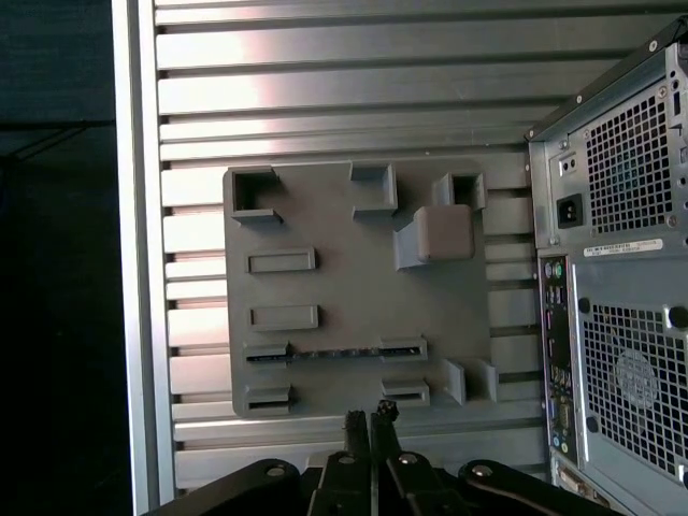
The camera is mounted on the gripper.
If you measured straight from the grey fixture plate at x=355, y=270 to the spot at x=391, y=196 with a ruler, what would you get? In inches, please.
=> about 3 in
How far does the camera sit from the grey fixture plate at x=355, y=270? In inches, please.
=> about 14 in
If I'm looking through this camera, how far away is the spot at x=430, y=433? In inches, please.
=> about 14 in
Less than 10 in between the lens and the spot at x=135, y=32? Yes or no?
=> no
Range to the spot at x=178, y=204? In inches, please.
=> about 14 in
